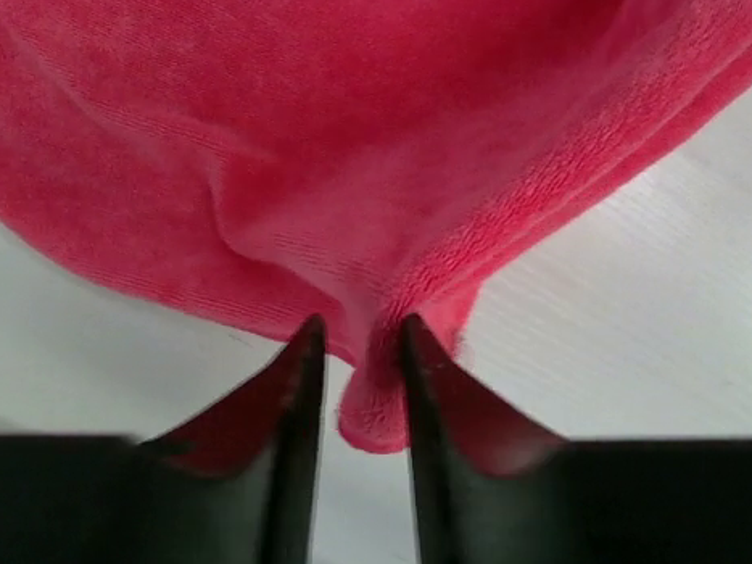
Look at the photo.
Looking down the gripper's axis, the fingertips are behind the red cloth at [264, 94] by 10.8 cm.
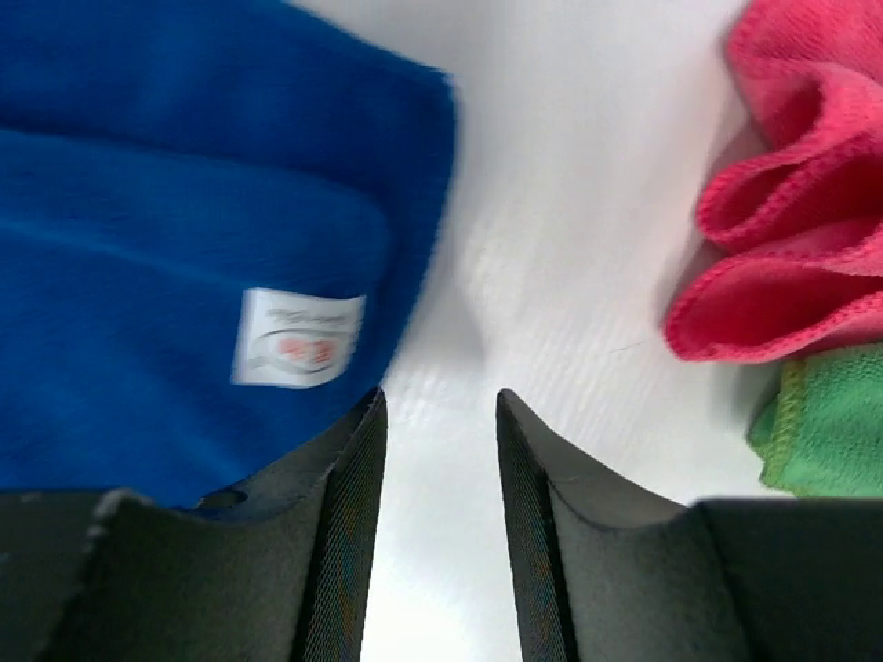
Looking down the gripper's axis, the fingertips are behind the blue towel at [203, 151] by 3.6 cm.
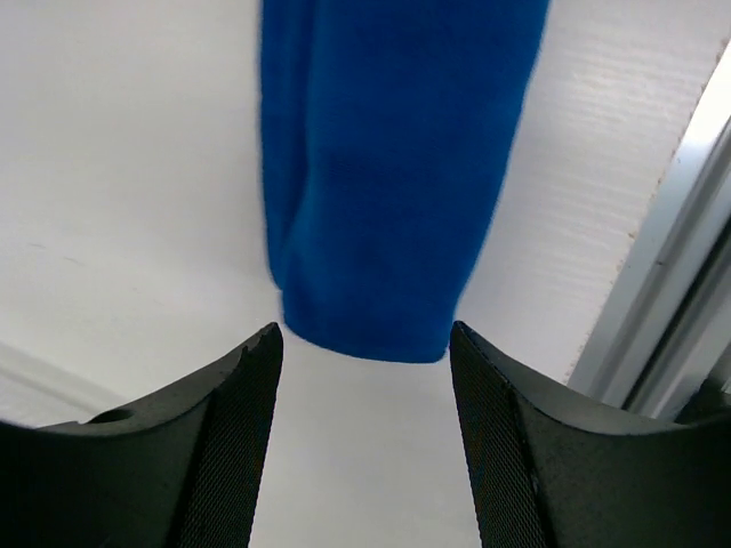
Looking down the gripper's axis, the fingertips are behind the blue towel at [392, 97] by 7.7 cm.
